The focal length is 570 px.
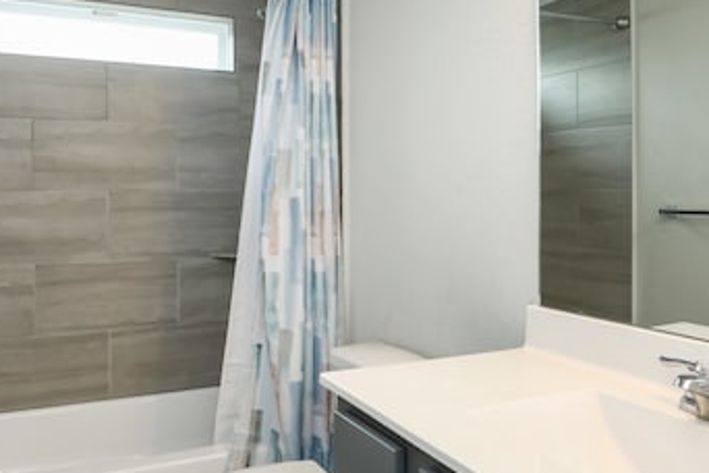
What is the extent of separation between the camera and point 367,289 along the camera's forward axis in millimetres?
2121

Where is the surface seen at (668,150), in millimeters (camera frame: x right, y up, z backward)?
(616, 178, -1217)

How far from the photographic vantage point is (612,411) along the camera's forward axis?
44.0 inches

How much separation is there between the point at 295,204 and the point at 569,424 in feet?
4.01

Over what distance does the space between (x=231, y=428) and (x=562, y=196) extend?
4.49ft

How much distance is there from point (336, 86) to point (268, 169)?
449mm

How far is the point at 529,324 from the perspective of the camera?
1458 millimetres

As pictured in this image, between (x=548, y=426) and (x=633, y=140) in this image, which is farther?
(x=633, y=140)

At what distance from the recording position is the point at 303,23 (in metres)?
2.08

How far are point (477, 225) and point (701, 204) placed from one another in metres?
0.55

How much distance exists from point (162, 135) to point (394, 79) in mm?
1202

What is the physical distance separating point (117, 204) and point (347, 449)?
5.94 ft

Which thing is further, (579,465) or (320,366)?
(320,366)

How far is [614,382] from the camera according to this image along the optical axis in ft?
4.00

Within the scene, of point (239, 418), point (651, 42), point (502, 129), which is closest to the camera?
point (651, 42)

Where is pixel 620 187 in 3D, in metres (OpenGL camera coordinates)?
(0.57, 0.11, -1.32)

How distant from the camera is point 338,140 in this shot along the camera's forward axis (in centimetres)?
219

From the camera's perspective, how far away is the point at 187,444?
8.68 feet

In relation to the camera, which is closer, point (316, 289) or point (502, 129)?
point (502, 129)

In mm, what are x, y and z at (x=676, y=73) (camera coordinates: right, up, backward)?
(625, 327, -1194)

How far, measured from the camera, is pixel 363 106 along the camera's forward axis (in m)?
2.09

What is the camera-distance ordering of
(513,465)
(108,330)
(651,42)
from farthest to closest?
1. (108,330)
2. (651,42)
3. (513,465)

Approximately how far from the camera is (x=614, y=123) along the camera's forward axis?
1.33m
